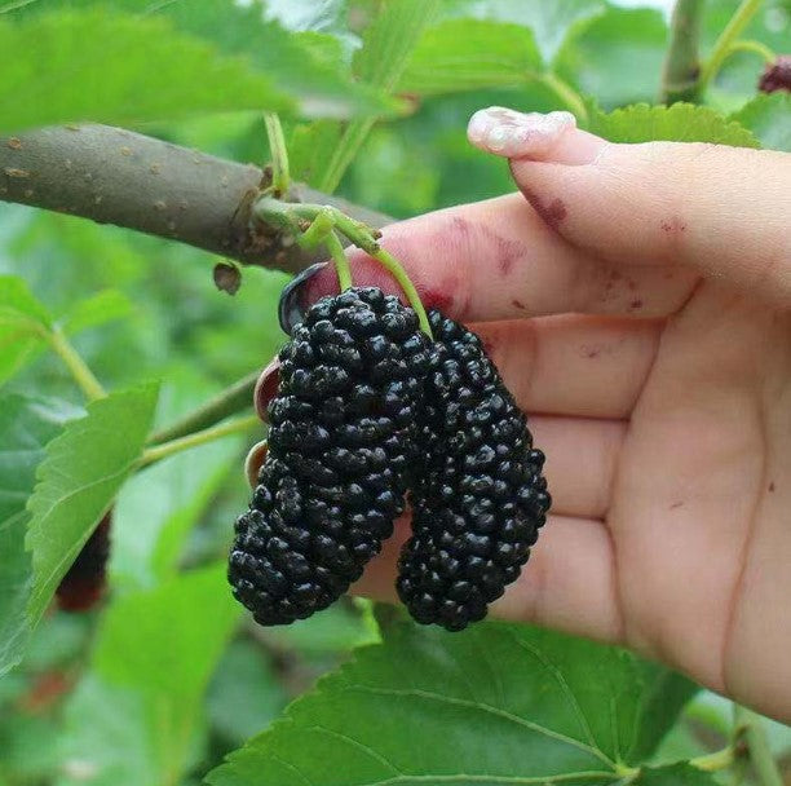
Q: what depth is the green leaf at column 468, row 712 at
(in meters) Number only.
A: 0.247
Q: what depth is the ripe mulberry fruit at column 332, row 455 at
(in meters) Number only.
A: 0.207
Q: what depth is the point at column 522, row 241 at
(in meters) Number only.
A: 0.240
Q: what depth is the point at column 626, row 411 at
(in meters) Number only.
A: 0.270
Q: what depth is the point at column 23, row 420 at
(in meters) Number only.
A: 0.262
